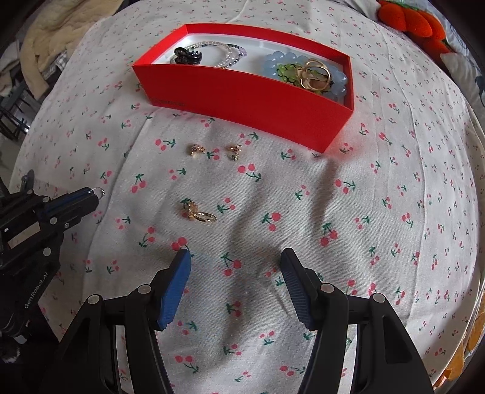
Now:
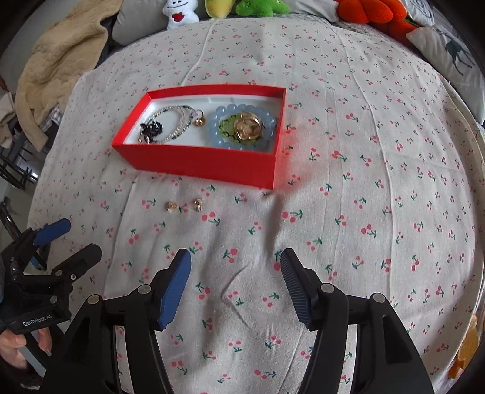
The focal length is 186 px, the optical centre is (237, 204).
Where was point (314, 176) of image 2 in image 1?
[365, 150]
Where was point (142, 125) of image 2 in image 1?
[178, 50]
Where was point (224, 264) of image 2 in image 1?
[262, 231]
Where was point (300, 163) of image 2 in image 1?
[351, 134]
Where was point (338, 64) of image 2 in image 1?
[379, 57]
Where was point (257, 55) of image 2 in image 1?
[304, 25]
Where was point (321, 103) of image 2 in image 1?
[367, 85]
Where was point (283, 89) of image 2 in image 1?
[347, 56]
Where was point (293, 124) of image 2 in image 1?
hidden
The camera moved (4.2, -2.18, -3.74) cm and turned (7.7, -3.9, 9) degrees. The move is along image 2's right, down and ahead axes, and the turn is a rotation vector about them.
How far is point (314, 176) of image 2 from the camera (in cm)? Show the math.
In image 1: (365, 150)
Lens distortion: too large to triangulate
Estimated depth: about 17.1 cm
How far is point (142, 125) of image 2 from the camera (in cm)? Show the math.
In image 1: (178, 50)
Lens distortion: too large to triangulate
Estimated depth: about 16.9 cm
